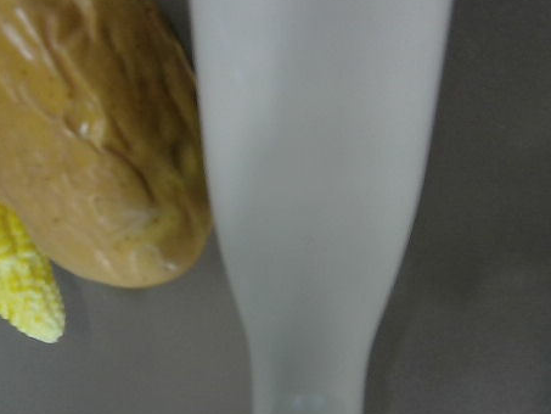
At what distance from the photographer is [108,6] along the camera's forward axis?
0.435 feet

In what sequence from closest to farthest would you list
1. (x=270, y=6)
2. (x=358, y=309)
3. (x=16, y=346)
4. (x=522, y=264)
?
1. (x=270, y=6)
2. (x=358, y=309)
3. (x=522, y=264)
4. (x=16, y=346)

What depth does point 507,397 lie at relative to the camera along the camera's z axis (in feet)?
0.52

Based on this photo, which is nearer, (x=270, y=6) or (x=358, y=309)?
(x=270, y=6)

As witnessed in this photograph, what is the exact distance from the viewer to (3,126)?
130 millimetres

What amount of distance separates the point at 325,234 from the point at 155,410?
0.527 feet

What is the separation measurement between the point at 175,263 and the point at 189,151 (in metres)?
0.03

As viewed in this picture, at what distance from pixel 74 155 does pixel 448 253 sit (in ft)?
0.32

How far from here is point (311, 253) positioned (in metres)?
0.11

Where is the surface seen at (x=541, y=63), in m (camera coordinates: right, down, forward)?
(0.057, -0.030, 0.123)

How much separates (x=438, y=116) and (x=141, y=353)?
15.3 centimetres

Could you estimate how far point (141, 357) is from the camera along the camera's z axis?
226mm

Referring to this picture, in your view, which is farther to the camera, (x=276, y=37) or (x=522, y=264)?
(x=522, y=264)

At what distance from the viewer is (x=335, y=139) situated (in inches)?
4.17

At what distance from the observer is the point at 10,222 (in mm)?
192

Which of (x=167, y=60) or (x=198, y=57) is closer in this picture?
(x=198, y=57)

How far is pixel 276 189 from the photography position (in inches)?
4.33

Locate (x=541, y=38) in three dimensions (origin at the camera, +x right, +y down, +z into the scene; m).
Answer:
(0.056, -0.035, 0.121)

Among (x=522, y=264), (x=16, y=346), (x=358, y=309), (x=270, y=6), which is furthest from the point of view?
(x=16, y=346)

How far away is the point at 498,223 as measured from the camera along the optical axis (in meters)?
0.14

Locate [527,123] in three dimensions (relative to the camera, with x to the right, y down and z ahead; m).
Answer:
(0.056, -0.019, 0.128)

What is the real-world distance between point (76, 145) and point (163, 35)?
3.9cm

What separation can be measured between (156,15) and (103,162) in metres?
0.04
